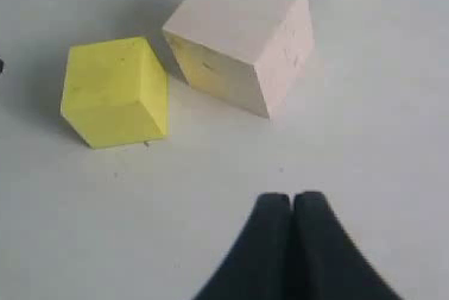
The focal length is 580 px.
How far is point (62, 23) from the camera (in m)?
0.556
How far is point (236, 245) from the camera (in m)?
0.094
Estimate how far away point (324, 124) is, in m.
0.455
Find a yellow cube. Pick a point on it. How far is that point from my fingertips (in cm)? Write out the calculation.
Where the fingertips would meet: pixel (292, 239), depth ~ 12.0 cm
Yellow cube: pixel (115, 79), depth ~ 43.0 cm
Forward = object depth - fingertip depth = 43.0 - 12.0 = 31.0 cm
Right of the fingertips ~ -12.5 cm
Down from the fingertips ~ -3.0 cm
Total distance = sqrt(forward**2 + right**2 + down**2) = sqrt(31.0**2 + (-12.5)**2 + (-3.0)**2) = 33.6 cm
